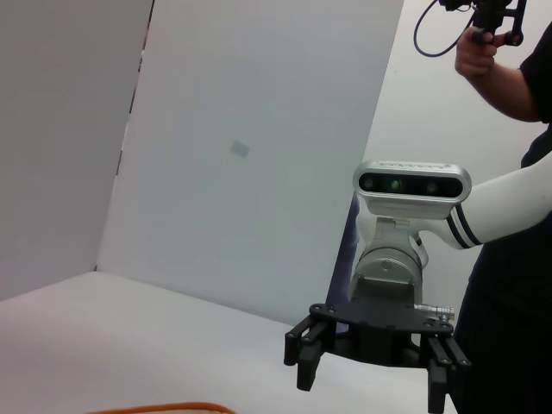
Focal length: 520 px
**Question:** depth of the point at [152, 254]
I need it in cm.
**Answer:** ~90.2 centimeters

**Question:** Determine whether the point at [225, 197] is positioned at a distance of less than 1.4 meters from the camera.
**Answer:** yes

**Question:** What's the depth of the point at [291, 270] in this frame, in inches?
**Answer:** ~34.5 inches

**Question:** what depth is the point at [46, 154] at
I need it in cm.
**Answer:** ~69.1 centimeters

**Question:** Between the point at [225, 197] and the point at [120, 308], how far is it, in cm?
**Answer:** ~24.8 centimeters

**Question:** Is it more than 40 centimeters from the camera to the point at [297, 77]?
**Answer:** yes

